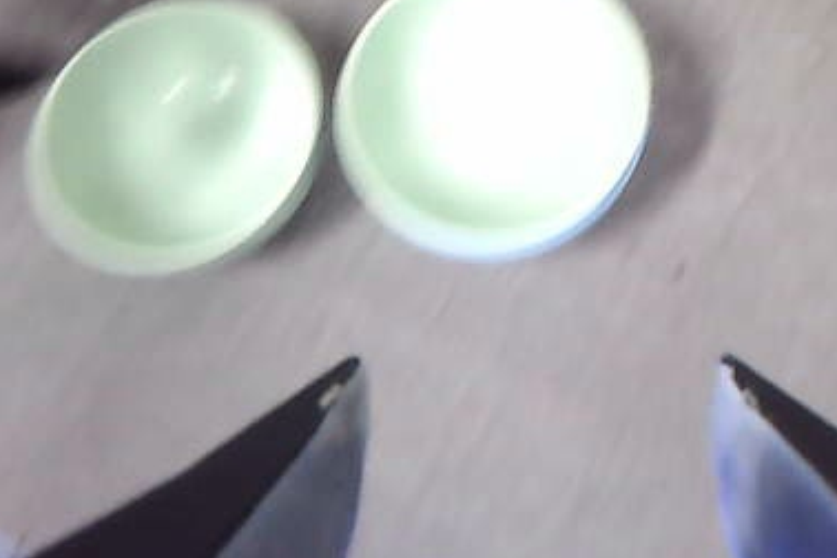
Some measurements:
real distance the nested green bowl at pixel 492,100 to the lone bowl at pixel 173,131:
0.17 m
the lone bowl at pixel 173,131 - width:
0.14 m
